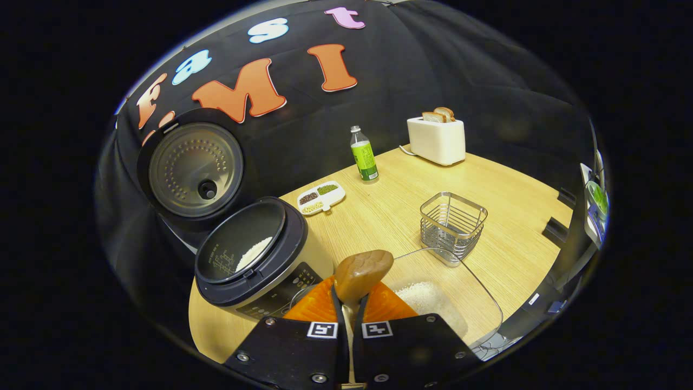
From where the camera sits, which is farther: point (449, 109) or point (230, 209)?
point (449, 109)

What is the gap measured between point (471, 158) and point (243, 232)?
0.763 m

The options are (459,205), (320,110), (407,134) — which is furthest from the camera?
(407,134)

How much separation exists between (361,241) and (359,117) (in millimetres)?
620

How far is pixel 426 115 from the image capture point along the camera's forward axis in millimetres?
482

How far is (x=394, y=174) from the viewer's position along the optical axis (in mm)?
580

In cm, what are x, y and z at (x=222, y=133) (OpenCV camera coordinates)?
(-22.8, -13.5, 23.0)

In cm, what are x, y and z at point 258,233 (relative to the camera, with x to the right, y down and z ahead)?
(-19.9, 8.6, 34.0)

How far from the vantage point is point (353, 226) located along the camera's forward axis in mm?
411

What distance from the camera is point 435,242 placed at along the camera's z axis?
0.249 meters

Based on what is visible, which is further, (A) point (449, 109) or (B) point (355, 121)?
(B) point (355, 121)

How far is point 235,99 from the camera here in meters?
0.464

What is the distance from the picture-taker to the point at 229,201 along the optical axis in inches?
11.86

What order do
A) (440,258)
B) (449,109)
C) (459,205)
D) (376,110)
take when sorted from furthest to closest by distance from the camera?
(376,110)
(449,109)
(459,205)
(440,258)

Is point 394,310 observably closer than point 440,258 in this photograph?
Yes

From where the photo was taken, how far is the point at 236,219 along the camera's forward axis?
308 mm

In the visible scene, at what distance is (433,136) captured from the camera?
0.469m

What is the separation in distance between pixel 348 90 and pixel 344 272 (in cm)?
77.8

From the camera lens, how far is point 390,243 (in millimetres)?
327

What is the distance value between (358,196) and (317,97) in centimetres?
49.6

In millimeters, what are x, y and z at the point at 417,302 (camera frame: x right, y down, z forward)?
(100, 170, 192)

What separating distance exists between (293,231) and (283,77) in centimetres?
69.3

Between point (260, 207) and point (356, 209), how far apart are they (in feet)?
0.824
